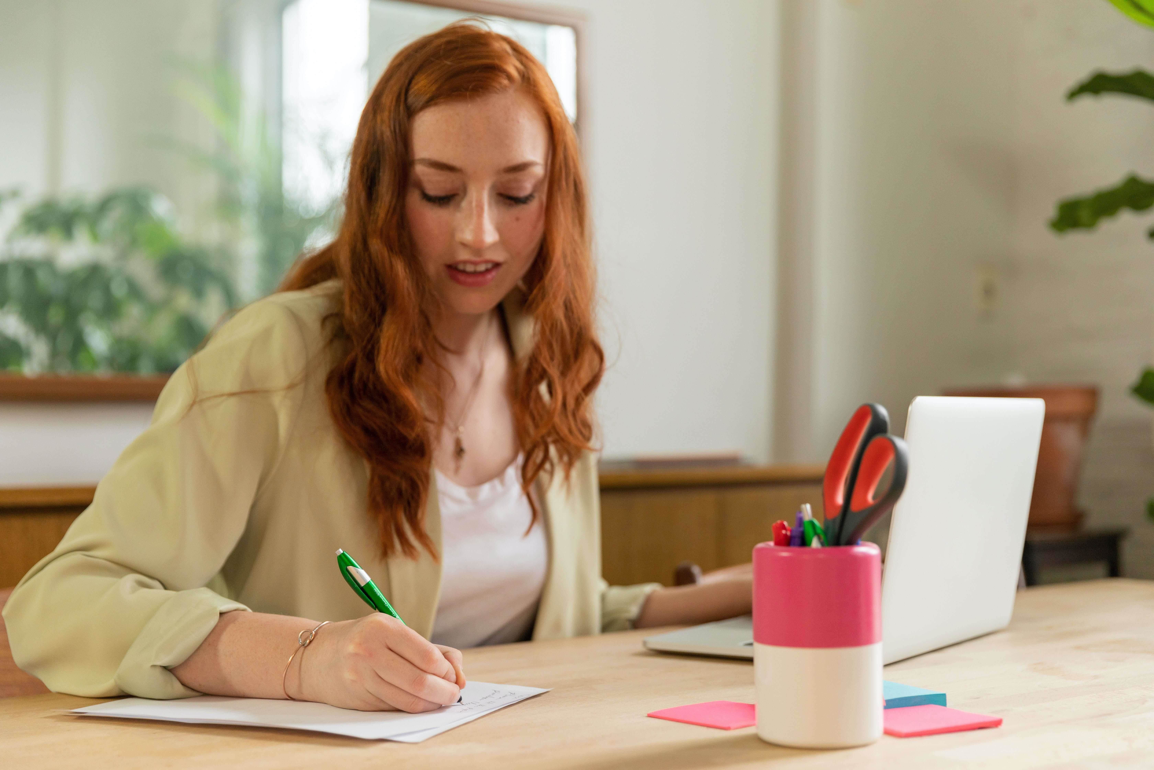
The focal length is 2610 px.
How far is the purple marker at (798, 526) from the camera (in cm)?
163.7
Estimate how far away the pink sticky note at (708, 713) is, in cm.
171.9
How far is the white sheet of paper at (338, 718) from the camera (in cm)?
173.3
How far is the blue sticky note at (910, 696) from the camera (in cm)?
173.4
